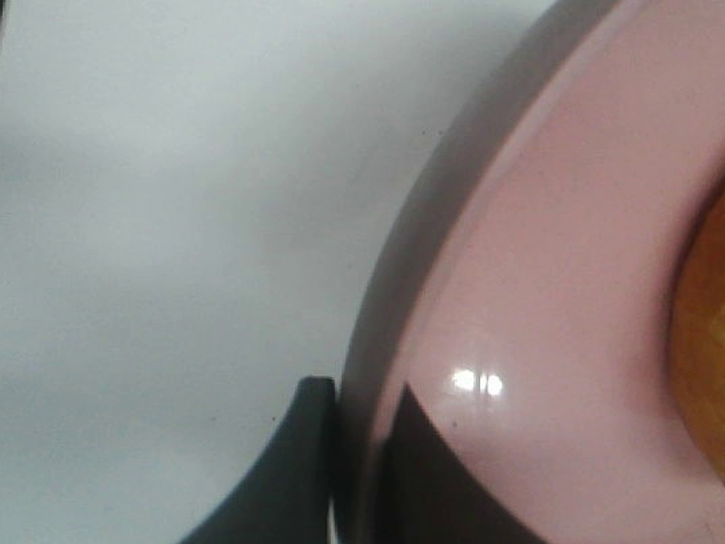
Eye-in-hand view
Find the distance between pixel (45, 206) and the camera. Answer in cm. 19.3
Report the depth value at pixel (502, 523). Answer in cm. 7.6
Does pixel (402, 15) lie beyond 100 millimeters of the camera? yes
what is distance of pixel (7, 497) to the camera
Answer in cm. 21.7
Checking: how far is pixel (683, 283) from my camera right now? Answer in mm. 142
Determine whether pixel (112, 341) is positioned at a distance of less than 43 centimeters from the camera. yes
